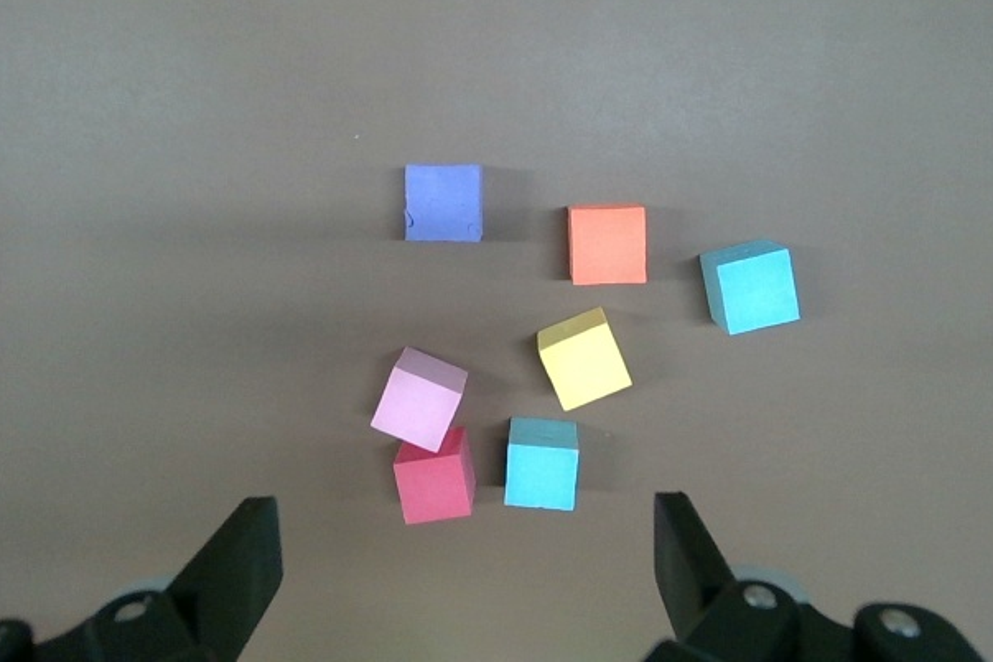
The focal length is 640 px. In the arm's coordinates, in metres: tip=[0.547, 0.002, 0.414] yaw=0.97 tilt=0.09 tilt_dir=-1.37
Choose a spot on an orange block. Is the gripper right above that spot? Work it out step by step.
Orange block: at (608, 233)
Where the gripper would land: (522, 254)
Gap right in the image ≈ 0.070 m
Gap up in the image ≈ 0.026 m
Image right, in the arm's axes = (cos(yaw), sin(yaw)) = (cos(0.97), sin(0.97)) = (0.565, 0.825)
Image up, in the arm's axes = (-sin(yaw), cos(yaw)) = (-0.825, 0.565)
Move = gap right · image right + gap up · image up = 0.070 · (0.565, 0.825) + 0.026 · (-0.825, 0.565) = (0.018, 0.072) m
Target = tip + move = (0.547, 0.002) + (0.018, 0.072) = (0.565, 0.074) m
Distance to move = √(0.018² + 0.072²) = 0.074 m
Lined up (within 0.02 m)? 0.074 ≥ 0.02, so no
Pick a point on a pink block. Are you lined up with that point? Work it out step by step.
Pink block: at (435, 481)
Where the gripper would land: (522, 254)
Gap right in the image ≈ -0.075 m
Gap up in the image ≈ -0.193 m
Image right, in the arm's axes = (cos(yaw), sin(yaw)) = (cos(0.97), sin(0.97)) = (0.565, 0.825)
Image up, in the arm's axes = (-sin(yaw), cos(yaw)) = (-0.825, 0.565)
Move = gap right · image right + gap up · image up = -0.075 · (0.565, 0.825) + (-0.193) · (-0.825, 0.565) = (0.117, -0.171) m
Target = tip + move = (0.547, 0.002) + (0.117, -0.171) = (0.664, -0.169) m
Distance to move = √(0.117² + (-0.171)²) = 0.207 m
Lined up (within 0.02 m)? 0.207 ≥ 0.02, so no
